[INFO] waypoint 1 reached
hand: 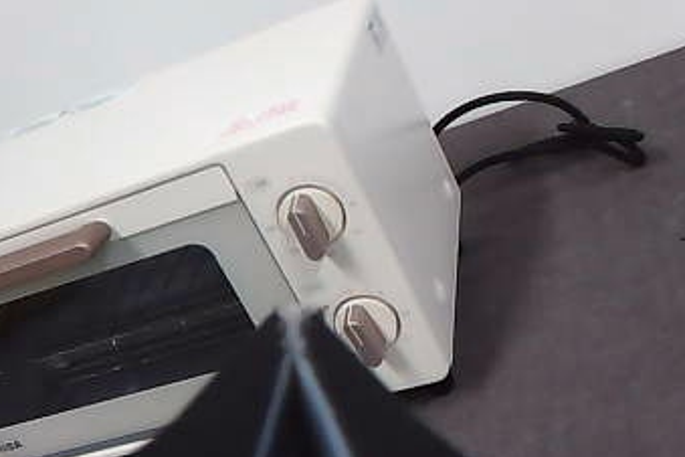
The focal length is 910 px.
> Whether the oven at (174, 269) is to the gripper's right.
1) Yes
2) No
2
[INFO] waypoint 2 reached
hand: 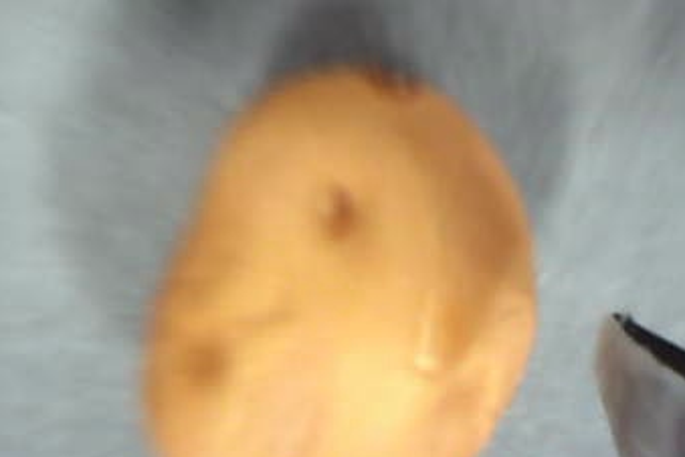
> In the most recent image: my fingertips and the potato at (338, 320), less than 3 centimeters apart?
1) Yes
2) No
1
